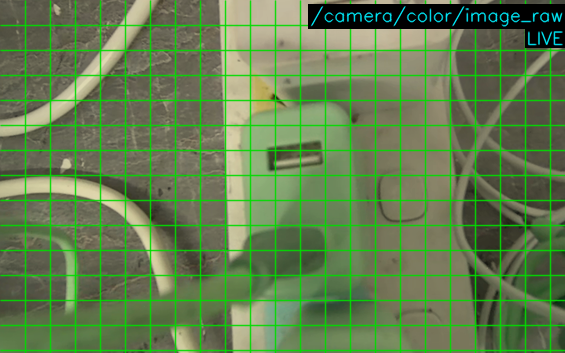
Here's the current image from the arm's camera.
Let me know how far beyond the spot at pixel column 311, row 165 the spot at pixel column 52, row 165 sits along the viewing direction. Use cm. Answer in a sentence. In this image, the spot at pixel column 52, row 165 is behind the spot at pixel column 311, row 165 by roughly 11 cm.
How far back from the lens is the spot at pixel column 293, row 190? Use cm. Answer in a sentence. Along the camera's viewing axis, the spot at pixel column 293, row 190 is 9 cm out.
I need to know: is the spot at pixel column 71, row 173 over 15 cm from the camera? yes
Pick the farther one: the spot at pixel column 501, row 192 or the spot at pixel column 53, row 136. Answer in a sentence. Comparing the spot at pixel column 53, row 136 and the spot at pixel column 501, row 192, the more distant object is the spot at pixel column 53, row 136.
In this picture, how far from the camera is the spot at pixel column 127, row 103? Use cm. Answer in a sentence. The spot at pixel column 127, row 103 sits 19 cm from the camera.
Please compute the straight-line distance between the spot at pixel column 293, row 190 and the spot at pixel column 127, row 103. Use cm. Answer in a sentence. The distance from the spot at pixel column 293, row 190 to the spot at pixel column 127, row 103 is 13 cm.
